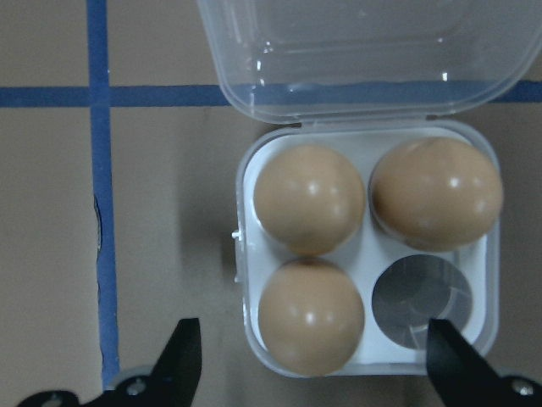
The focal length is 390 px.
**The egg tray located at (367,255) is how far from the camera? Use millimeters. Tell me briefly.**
The depth of the egg tray located at (367,255) is 164 millimeters.

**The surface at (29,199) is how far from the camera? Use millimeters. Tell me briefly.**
The depth of the surface at (29,199) is 197 millimeters.

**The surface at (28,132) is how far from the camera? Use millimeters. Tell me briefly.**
The depth of the surface at (28,132) is 193 millimeters.

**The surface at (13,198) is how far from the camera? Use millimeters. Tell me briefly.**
The depth of the surface at (13,198) is 197 millimeters.

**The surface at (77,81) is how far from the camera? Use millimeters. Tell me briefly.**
The depth of the surface at (77,81) is 190 millimeters.

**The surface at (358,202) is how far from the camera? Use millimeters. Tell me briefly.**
The depth of the surface at (358,202) is 139 millimeters.

